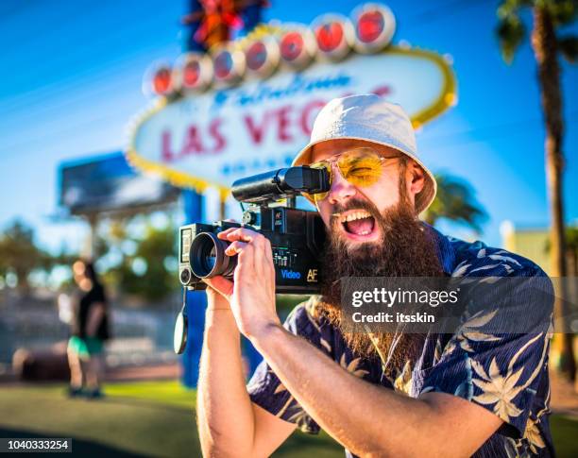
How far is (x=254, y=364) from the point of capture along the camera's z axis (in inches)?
277

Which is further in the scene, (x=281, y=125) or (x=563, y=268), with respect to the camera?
(x=563, y=268)

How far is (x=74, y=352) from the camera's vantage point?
689cm

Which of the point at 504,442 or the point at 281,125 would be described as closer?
the point at 504,442

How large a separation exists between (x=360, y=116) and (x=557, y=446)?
3.64 meters

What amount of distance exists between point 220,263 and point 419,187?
81 centimetres

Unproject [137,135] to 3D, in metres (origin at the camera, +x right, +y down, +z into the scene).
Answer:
(-2.32, -1.43, 8.41)

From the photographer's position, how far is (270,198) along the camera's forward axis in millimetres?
1841

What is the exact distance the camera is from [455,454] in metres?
1.23

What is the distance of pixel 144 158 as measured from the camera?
326 inches

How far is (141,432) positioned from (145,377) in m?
6.44

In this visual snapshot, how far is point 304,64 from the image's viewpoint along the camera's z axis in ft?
24.6

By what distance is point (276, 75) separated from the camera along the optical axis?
25.4 feet

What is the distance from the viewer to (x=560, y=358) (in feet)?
31.7

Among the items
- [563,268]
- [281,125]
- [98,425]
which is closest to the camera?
[98,425]

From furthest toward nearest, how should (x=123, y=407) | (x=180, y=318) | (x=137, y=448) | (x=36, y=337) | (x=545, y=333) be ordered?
1. (x=36, y=337)
2. (x=123, y=407)
3. (x=137, y=448)
4. (x=180, y=318)
5. (x=545, y=333)

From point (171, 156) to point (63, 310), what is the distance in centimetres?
676

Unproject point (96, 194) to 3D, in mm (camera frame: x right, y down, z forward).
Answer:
(-7403, -1346, 21156)

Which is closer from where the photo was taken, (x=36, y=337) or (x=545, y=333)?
(x=545, y=333)

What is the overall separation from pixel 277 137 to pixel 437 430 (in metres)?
6.56

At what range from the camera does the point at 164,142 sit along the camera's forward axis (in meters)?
8.25

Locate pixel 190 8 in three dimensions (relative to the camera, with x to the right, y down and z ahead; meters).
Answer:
(-1.72, -3.85, 9.57)

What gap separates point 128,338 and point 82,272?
353 inches
